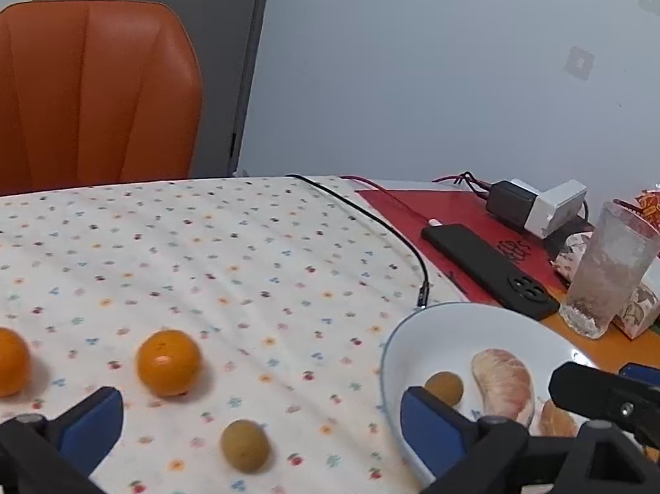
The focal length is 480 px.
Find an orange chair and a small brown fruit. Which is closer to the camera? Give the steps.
Orange chair: pixel (75, 94), depth ≈ 85.5 cm
Small brown fruit: pixel (246, 446), depth ≈ 24.0 cm
Compare the depths: 24.0 < 85.5
Answer: small brown fruit
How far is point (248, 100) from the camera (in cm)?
194.5
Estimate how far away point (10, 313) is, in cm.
30.9
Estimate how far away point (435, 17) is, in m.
0.975
